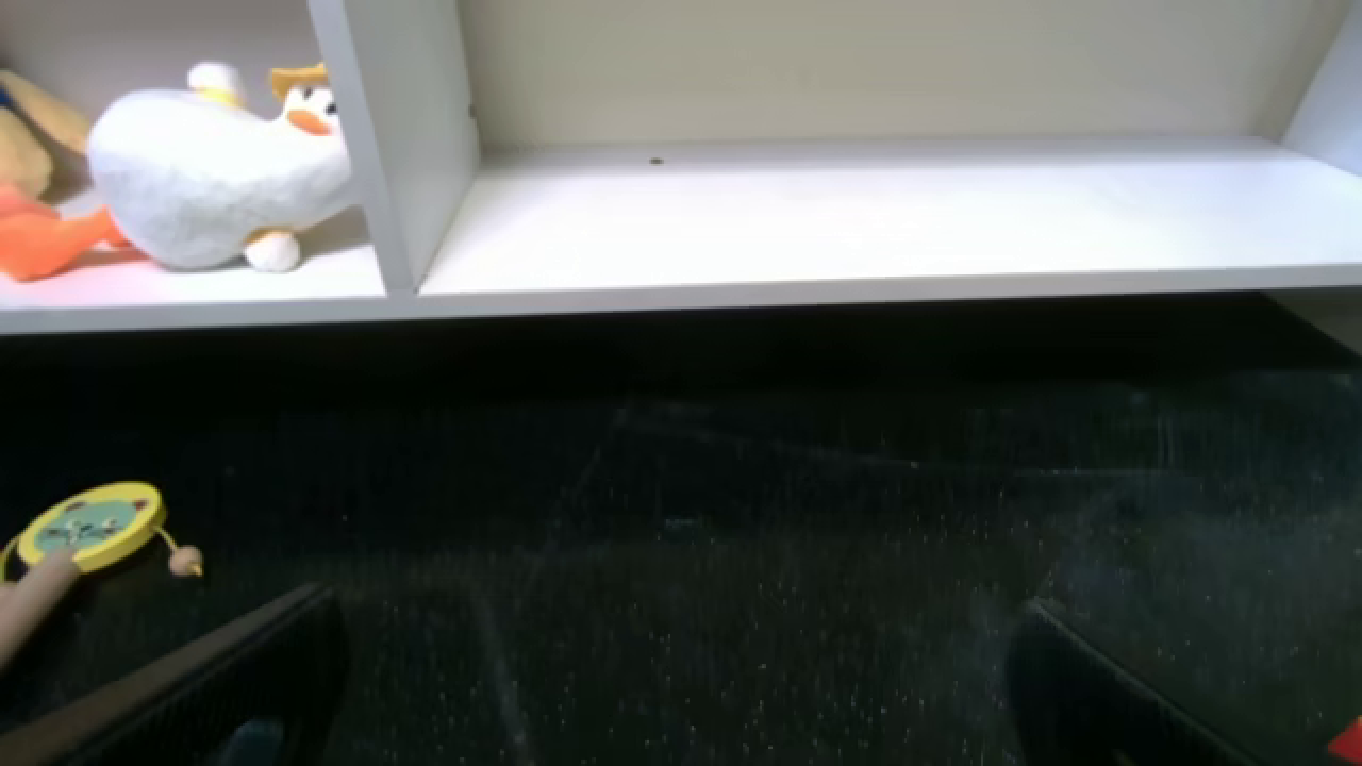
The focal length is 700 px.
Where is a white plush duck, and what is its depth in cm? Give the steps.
Pixel: (220, 179)
Endpoints: (220, 64), (220, 264)
Span in the image = 264 - 64 = 200 px
Physical span ~ 8.7 cm
Depth = focal length * physical span / span in the image = 700 * 8.7 / 200 = 30.4 cm
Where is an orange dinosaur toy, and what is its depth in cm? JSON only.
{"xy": [45, 241], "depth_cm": 30.3}
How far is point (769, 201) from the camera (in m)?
0.372
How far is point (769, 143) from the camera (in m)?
0.447
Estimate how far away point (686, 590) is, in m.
0.284
